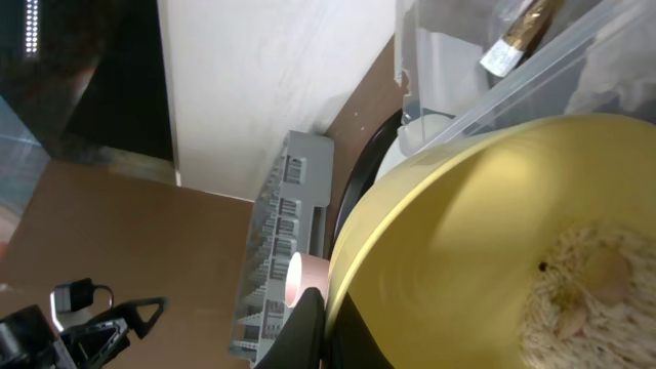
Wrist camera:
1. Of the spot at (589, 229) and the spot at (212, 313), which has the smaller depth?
the spot at (589, 229)
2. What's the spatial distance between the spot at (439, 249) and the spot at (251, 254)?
About 38.9 inches apart.
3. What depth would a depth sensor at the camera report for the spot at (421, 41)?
Approximately 10.0 inches.
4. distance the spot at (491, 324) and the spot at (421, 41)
roughly 8.0 inches
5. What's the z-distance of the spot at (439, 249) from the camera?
The spot at (439, 249) sits about 5.0 inches away.
